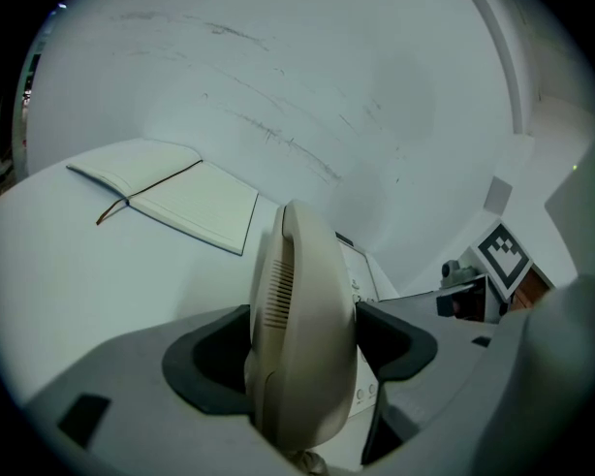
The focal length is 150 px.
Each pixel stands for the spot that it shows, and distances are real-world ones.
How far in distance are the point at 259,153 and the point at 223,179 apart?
3.86 inches

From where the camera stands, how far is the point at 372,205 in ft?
1.366

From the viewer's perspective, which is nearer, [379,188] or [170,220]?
[170,220]

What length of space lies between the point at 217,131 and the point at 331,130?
0.252 meters

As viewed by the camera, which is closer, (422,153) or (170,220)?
(170,220)

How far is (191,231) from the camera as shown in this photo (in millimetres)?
148

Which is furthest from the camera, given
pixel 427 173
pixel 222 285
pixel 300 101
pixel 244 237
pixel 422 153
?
pixel 427 173

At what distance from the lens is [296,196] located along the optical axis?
367mm

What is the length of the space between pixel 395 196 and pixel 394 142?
0.555ft

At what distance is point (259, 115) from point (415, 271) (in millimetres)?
1055

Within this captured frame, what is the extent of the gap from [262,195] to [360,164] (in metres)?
0.267

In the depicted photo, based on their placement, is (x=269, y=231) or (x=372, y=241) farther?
(x=372, y=241)

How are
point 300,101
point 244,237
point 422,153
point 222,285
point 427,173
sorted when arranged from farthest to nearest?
point 427,173 → point 422,153 → point 300,101 → point 244,237 → point 222,285

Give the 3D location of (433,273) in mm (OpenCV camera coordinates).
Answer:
(1030, 280, 849)

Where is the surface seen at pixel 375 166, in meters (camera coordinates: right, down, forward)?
(0.212, -0.196, 0.344)

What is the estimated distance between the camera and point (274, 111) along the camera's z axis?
0.805 feet

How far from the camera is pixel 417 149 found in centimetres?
32.1

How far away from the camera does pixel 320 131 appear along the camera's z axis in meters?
0.281

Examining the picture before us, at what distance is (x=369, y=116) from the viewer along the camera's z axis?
0.266m

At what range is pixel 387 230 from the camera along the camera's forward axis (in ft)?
1.610

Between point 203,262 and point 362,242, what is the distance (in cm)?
50.0

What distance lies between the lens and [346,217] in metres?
0.430

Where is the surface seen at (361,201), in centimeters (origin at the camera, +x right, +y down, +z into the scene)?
(19.1, -10.9, 40.3)
